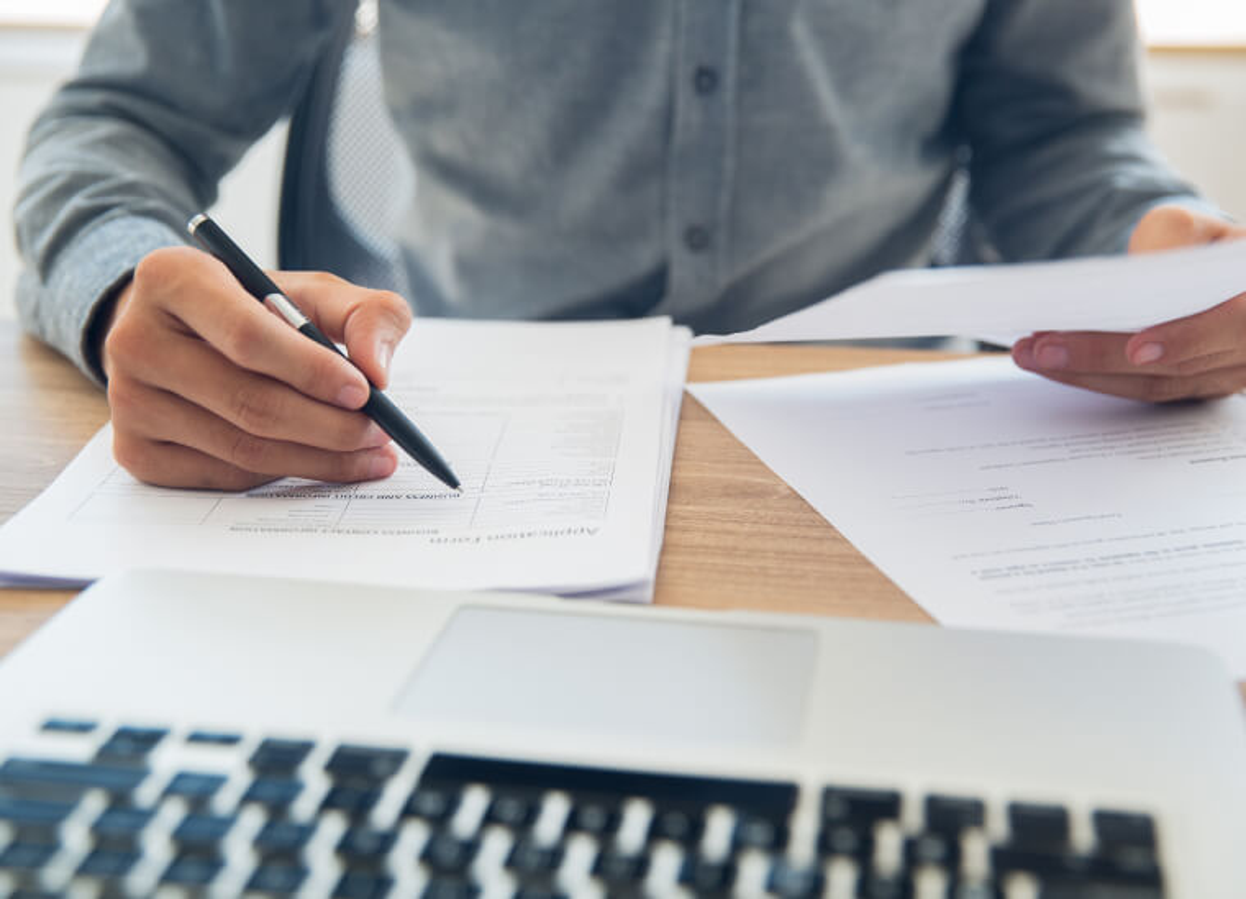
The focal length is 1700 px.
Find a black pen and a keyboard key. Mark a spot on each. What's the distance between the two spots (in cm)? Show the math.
Black pen: at (315, 333), depth ≈ 63.2 cm
Keyboard key: at (364, 765), depth ≈ 45.3 cm
Gap in the image plane ≈ 13.5 cm
Depth gap = 63.2 − 45.3 = 17.9 cm
Distance = √(gap in the image plane² + depth gap²) = √(13.5² + 17.9²) = 22.4 cm
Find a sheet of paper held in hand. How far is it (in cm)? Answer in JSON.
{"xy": [1020, 301], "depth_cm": 60.4}
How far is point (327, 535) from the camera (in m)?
0.589
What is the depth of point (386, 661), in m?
0.504
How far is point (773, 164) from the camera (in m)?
0.935
